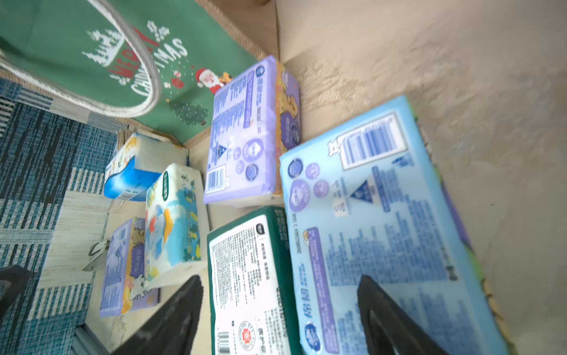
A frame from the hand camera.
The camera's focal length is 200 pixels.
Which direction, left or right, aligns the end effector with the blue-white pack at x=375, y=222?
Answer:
Right
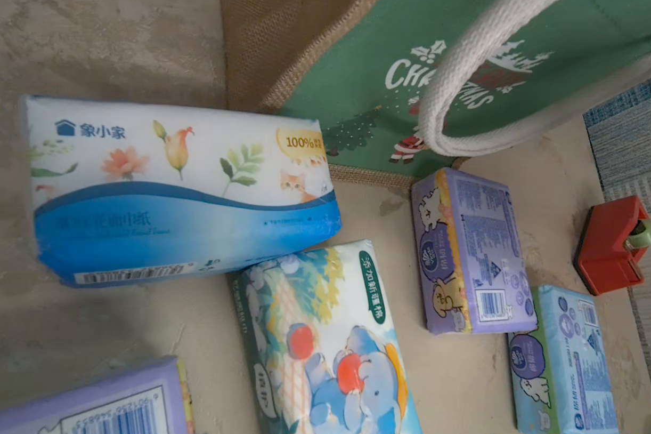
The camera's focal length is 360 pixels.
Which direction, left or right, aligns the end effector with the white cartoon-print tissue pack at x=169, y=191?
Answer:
Left
